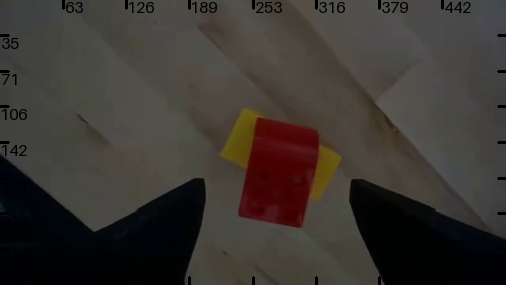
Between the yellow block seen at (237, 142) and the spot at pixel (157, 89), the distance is 6.8 centimeters.
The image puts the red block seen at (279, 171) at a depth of 11.6 centimeters.
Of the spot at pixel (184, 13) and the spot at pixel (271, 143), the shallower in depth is the spot at pixel (271, 143).
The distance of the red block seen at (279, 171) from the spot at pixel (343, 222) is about 8.8 centimeters.
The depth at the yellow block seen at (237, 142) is 13.8 centimeters.
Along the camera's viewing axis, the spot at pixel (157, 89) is 16.4 centimeters out.
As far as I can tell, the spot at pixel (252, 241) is 18.0 centimeters from the camera.
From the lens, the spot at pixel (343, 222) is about 17.6 centimeters away.
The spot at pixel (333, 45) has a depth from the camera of 15.7 centimeters.
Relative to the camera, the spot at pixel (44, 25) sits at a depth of 15.9 centimeters.
